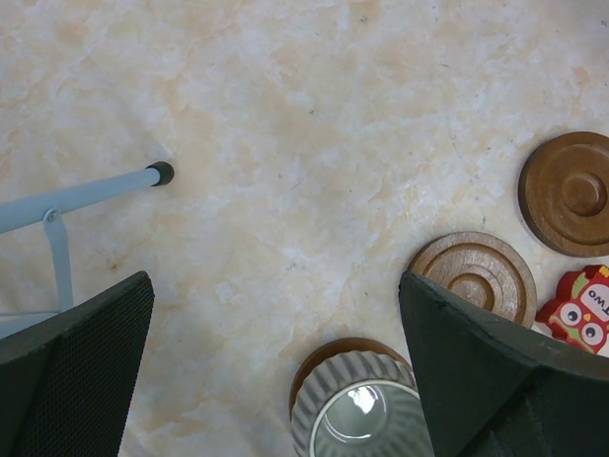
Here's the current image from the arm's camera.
Query: Compared with the point at column 258, row 304, is the point at column 385, row 383 closer to the camera?
Result: yes
Query: how far between the point at column 222, row 360 and the point at column 385, row 383
I need it in centimeters.
Result: 14.0
Query: At what distance from the camera does the point at column 365, row 249 appear (centimeters)?
Result: 36.8
Query: I'd like the distance from the camera to the point at column 324, row 143. I need it in centimeters.
Result: 37.4
Query: How far is the point at column 222, row 360 from where the picture was taken (centimeters)?
Result: 34.7
Query: Need depth of the point at column 354, row 141 from the camera. I need it in centimeters.
Result: 37.7
